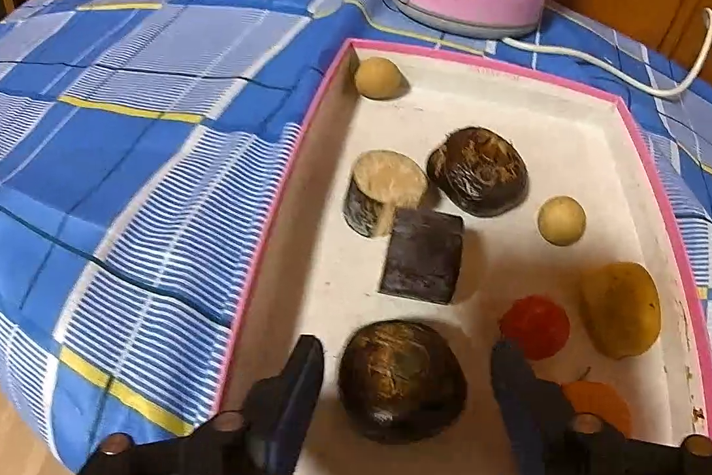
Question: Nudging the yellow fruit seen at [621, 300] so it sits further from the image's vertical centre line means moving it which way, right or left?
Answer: right

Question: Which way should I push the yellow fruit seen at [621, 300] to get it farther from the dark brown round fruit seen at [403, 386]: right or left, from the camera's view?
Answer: right

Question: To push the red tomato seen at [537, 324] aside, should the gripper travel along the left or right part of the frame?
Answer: right

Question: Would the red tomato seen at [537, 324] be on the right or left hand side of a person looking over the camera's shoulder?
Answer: right

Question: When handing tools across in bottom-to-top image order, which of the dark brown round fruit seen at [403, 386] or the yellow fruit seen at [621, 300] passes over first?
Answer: the dark brown round fruit

